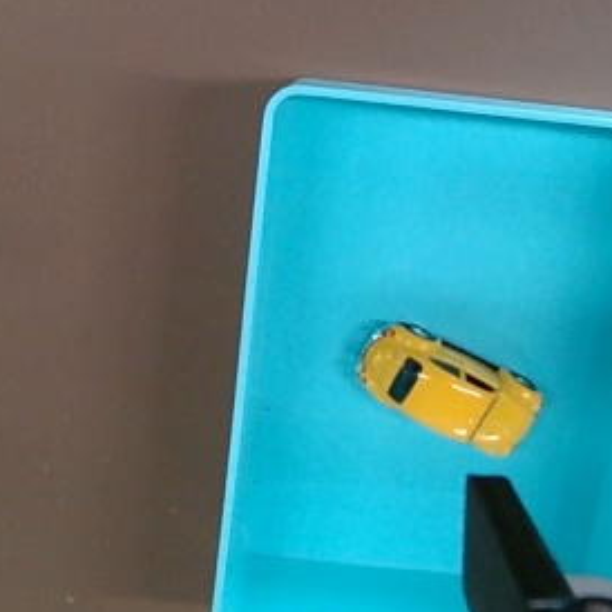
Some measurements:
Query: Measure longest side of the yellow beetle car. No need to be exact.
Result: Roughly 102 millimeters.
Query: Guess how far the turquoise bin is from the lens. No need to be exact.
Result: Roughly 491 millimeters.
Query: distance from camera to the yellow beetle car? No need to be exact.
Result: I'd estimate 471 millimeters.
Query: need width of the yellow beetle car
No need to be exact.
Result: I'd say 47 millimeters.
